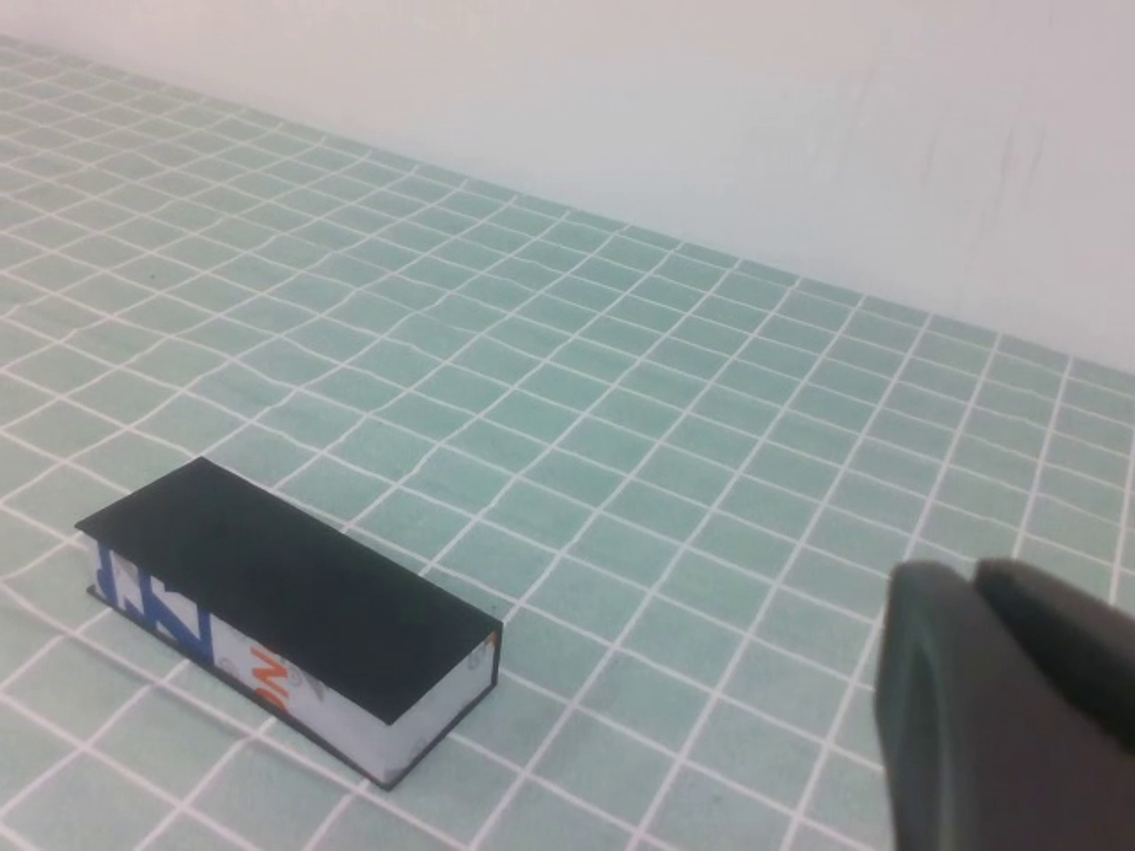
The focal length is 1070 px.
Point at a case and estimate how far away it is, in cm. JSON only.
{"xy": [293, 612], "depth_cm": 42.7}
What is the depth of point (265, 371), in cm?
65.9
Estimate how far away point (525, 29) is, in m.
0.86
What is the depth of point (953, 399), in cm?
71.2
